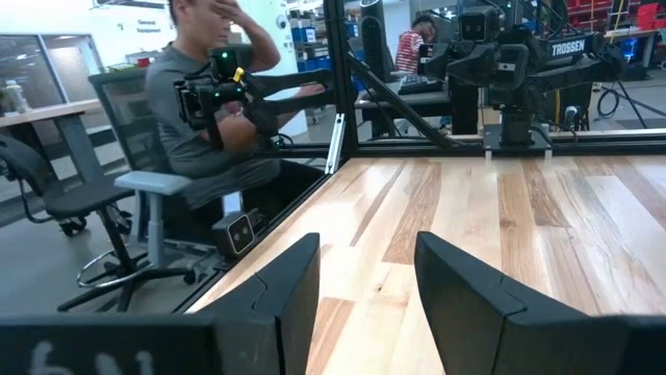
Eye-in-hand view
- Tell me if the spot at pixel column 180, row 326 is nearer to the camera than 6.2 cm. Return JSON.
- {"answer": true}
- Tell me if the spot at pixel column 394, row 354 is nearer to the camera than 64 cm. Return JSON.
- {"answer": true}
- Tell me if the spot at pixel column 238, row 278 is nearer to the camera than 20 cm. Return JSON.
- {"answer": false}
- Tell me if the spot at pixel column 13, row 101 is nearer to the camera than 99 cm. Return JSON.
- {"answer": false}
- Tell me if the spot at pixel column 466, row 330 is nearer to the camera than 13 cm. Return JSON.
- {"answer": true}
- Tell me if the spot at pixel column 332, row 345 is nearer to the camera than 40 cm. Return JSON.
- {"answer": true}
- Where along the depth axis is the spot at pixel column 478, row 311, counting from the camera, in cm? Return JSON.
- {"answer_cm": 6.7}
